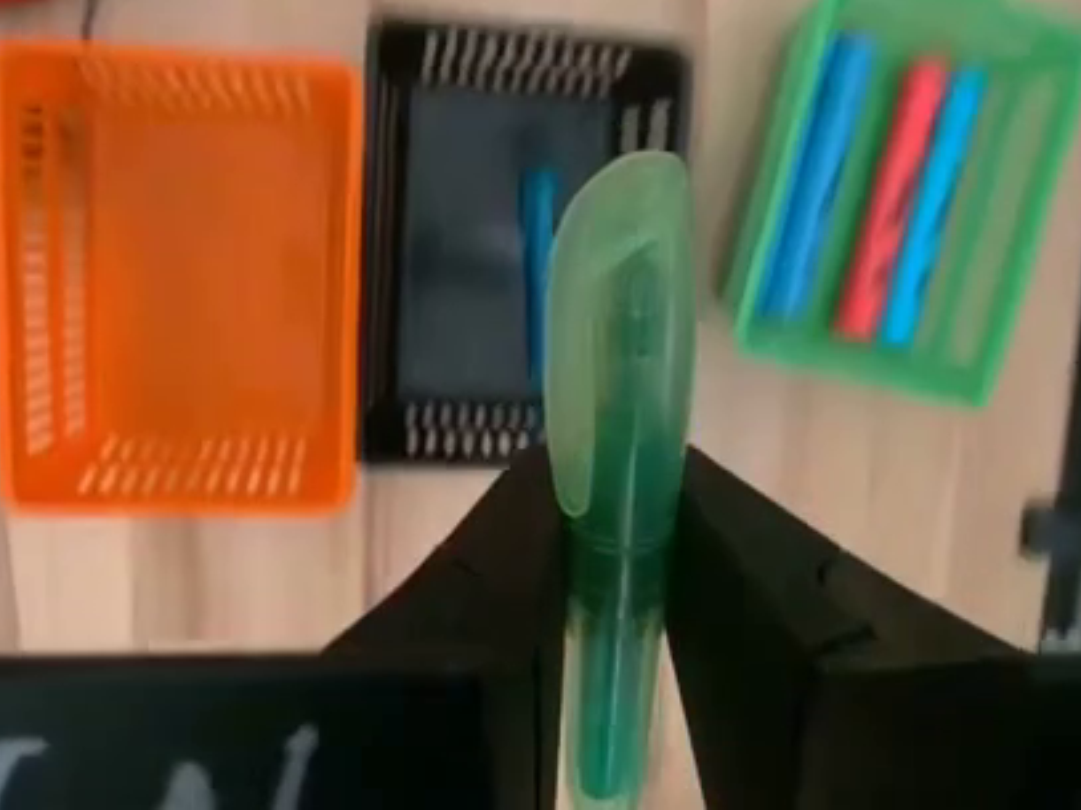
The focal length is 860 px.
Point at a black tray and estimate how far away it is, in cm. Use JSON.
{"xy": [519, 240], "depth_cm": 35.2}
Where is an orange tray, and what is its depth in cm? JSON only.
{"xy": [173, 282], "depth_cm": 33.0}
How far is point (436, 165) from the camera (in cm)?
34.2
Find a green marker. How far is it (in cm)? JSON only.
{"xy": [617, 389], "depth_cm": 8.4}
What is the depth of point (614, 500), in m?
0.085
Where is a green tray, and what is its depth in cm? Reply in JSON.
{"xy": [997, 235], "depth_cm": 35.2}
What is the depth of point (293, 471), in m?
0.316
